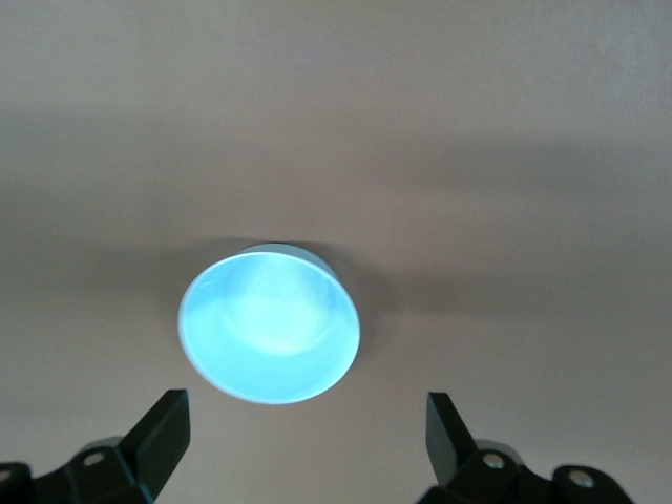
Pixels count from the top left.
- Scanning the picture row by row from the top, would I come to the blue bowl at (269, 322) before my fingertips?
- Yes.
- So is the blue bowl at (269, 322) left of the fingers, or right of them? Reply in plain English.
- Hmm, left.
